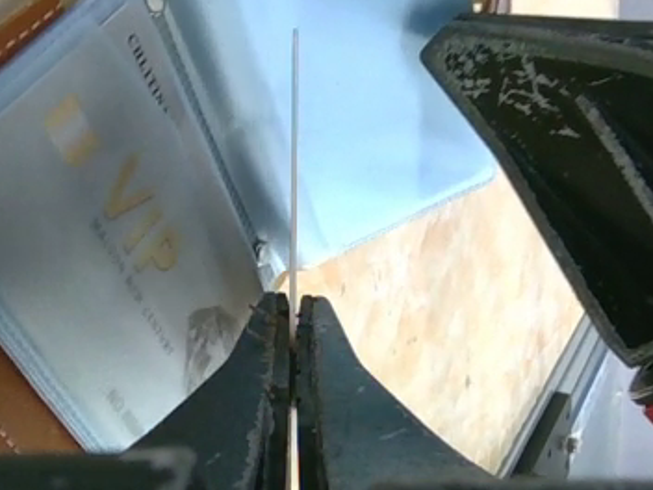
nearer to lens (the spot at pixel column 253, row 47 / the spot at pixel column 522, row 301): the spot at pixel column 253, row 47
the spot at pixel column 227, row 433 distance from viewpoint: 8.4 cm
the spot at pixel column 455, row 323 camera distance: 35.2 cm
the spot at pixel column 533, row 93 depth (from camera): 16.5 cm
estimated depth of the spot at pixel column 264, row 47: 16.9 cm
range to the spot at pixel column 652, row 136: 15.5 cm
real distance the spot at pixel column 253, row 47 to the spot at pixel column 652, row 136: 8.2 cm
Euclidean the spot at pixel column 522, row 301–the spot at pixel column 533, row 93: 28.7 cm
